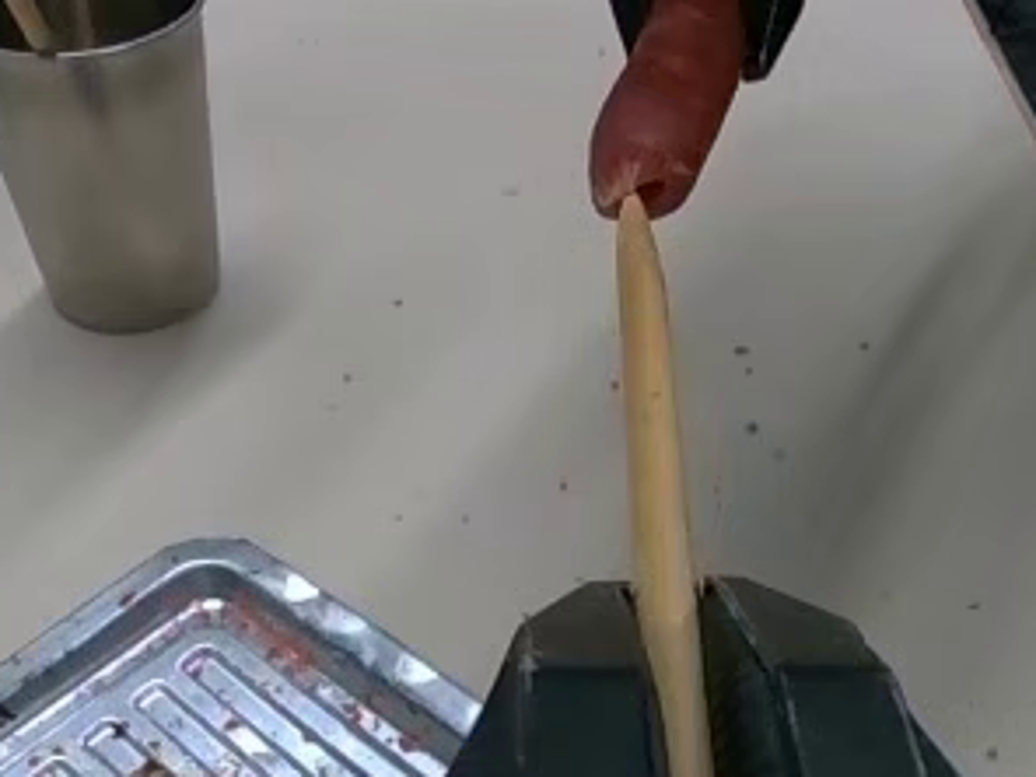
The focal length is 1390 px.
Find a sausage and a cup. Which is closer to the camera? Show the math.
Sausage: pixel (645, 145), depth: about 16.1 cm
Cup: pixel (99, 131), depth: about 33.1 cm
Comparison: 16.1 < 33.1
Closer: sausage
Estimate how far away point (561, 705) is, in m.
0.075
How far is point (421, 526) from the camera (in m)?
0.322
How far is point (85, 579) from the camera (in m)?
0.301
